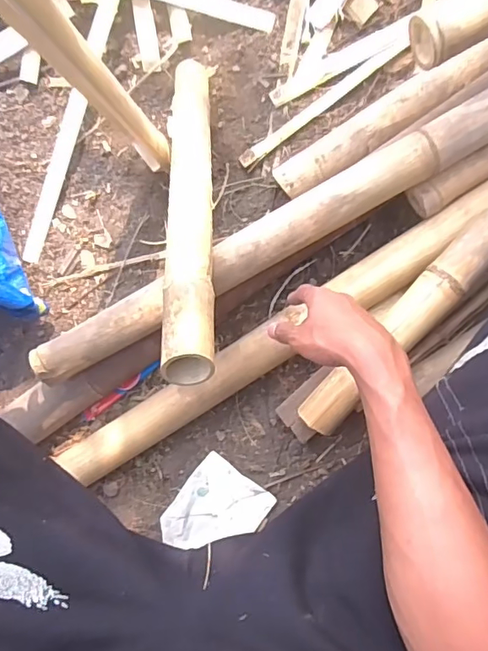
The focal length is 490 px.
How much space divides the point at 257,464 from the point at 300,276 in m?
0.297

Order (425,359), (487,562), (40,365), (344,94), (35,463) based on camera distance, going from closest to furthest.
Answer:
(487,562)
(35,463)
(40,365)
(425,359)
(344,94)

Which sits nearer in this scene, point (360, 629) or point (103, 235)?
point (360, 629)

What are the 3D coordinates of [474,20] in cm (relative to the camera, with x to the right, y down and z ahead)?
(25.7, -33.7, 57.6)

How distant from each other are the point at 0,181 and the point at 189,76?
0.341 m

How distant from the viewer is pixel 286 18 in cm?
80.0

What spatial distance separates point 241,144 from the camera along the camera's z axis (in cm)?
79.2

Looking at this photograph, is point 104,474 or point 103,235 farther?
point 103,235

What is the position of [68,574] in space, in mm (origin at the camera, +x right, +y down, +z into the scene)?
(-143, 204, 383)

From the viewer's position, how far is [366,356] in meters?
0.398

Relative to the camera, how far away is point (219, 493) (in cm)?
72.8

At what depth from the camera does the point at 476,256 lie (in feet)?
1.997

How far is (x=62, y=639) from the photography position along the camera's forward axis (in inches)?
14.15

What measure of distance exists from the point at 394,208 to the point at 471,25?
0.789 feet

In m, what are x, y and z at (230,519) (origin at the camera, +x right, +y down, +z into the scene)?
(-0.020, 0.298, 0.725)

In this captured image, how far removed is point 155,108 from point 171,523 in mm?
659

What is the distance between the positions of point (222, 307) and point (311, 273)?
0.524ft

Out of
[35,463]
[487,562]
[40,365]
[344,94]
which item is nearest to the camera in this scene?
[487,562]

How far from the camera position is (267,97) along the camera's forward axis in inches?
31.10

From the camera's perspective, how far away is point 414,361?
27.85 inches

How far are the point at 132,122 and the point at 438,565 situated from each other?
494 mm

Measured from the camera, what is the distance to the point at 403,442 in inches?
14.45

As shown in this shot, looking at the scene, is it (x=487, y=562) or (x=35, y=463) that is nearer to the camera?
(x=487, y=562)
